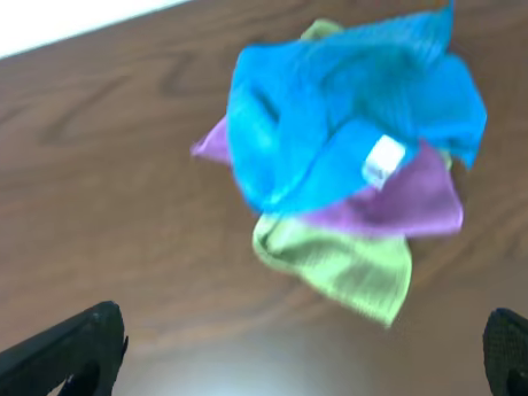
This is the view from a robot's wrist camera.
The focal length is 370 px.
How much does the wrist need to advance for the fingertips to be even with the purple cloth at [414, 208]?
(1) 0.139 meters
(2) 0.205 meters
2

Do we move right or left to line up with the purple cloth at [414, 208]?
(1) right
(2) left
1

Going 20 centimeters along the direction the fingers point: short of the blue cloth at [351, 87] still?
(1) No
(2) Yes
2

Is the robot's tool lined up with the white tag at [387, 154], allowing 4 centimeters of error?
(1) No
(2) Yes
1

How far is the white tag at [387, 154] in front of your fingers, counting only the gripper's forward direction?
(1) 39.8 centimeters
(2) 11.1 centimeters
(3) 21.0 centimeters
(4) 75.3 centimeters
3

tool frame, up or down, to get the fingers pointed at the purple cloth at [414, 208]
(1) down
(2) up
1

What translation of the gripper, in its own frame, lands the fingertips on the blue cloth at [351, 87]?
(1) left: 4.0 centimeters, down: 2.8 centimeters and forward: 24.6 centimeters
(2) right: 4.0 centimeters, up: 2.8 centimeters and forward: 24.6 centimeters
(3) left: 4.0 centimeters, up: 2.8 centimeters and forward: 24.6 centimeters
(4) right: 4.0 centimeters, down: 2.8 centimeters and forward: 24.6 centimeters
2

